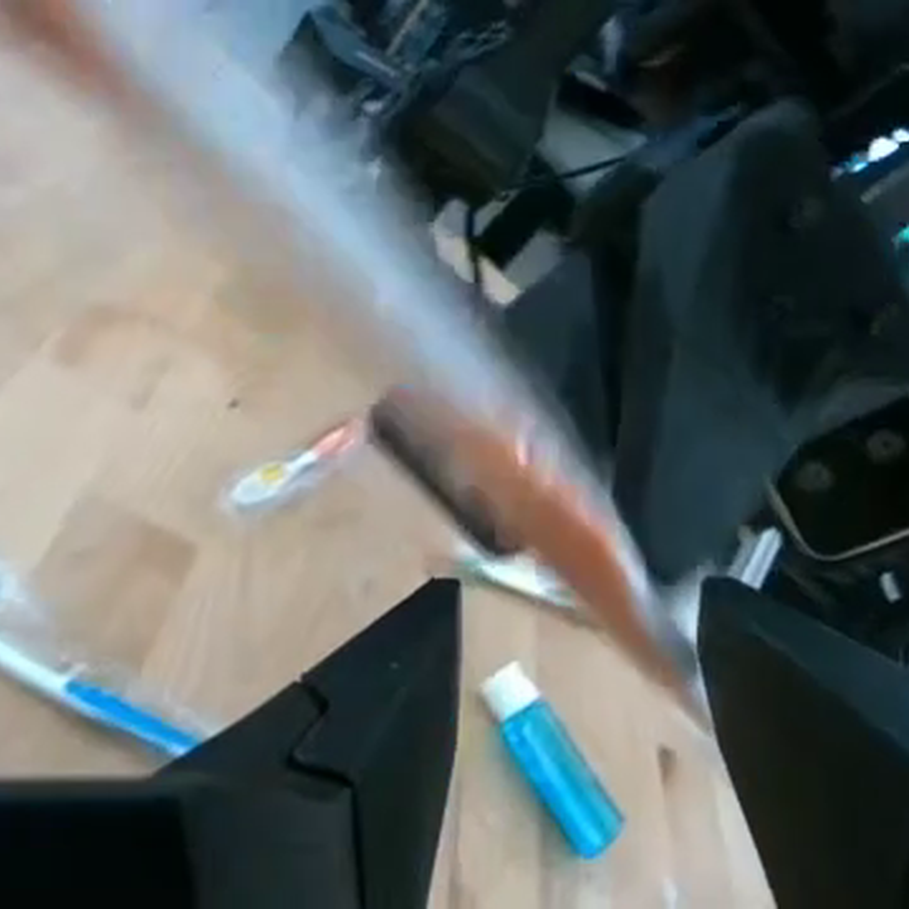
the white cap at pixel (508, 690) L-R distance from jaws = Left by 0.7 centimetres.
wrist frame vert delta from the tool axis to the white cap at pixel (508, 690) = Down by 17.7 centimetres.
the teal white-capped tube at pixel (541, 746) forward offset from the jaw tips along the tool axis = 21.0 centimetres.
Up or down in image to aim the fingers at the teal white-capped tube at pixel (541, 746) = Down.
